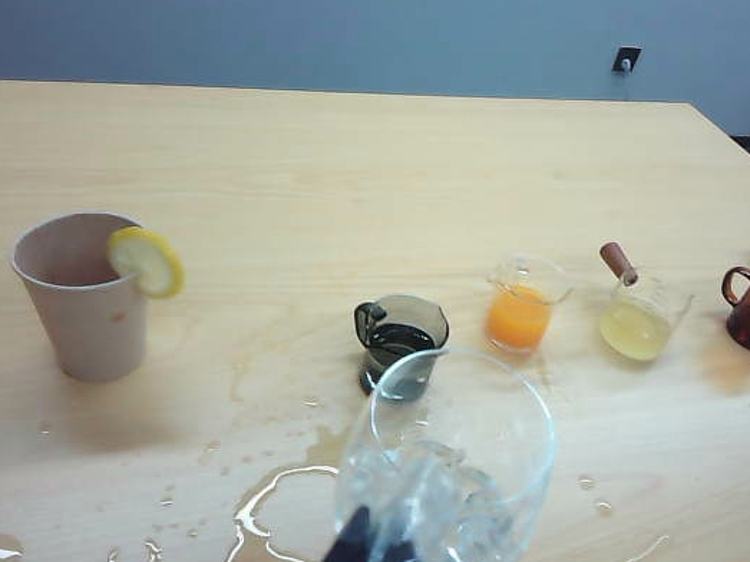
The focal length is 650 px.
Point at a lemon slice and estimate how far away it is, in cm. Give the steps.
Pixel: (142, 253)
Edges: (116, 230), (176, 291)
Apparent size = √((176 − 116)² + (291 − 230)²) = 86 px
Physical size ≈ 4.8 cm
Depth = focal length × physical size ÷ apparent size = 650 × 4.8 ÷ 86 = 36.3 cm
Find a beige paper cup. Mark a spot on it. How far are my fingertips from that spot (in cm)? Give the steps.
Where the fingertips would meet: pixel (375, 533), depth ≈ 9.5 cm
Beige paper cup: pixel (91, 310), depth ≈ 38.3 cm
Ahead = object depth − fingertip depth = 38.3 − 9.5 = 28.8 cm
Right of the fingertips ≈ -19.5 cm
Down from the fingertips ≈ -1.6 cm
Distance = √(ahead² + right² + down²) = √(28.8² + (-19.5)² + (-1.6)²) = 34.8 cm
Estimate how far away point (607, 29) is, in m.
2.19
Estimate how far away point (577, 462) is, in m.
0.46
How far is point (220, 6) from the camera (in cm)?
163.8
